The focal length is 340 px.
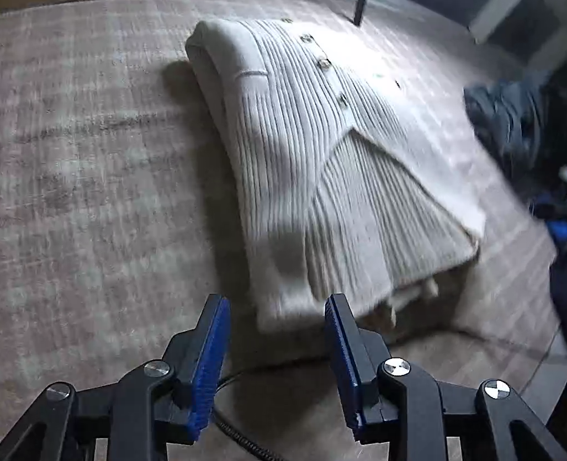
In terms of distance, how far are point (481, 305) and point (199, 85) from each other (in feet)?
1.044

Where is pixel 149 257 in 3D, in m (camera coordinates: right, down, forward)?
(-0.076, 0.016, 0.183)

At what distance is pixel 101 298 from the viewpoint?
6.37 inches

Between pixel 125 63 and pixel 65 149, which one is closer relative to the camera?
pixel 65 149

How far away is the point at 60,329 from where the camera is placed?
14.5 cm

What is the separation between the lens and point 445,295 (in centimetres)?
26.2

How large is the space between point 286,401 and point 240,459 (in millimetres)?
44

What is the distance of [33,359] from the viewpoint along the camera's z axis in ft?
0.431

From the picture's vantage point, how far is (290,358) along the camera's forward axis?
191 millimetres

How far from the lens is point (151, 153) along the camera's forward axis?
0.692 feet

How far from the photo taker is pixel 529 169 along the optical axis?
0.424 m

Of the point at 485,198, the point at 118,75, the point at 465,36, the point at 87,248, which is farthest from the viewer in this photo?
the point at 465,36

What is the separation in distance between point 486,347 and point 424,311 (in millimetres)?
87

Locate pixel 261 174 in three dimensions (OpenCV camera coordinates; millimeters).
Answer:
(-13, -33, 196)

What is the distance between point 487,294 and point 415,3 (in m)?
0.772

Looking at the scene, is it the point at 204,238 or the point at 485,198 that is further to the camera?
the point at 485,198

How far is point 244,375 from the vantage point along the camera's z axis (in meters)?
0.176

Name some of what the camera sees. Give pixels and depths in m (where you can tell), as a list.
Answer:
- plaid rug (36, 183): 0.166 m
- folded cream cardigan (318, 149)
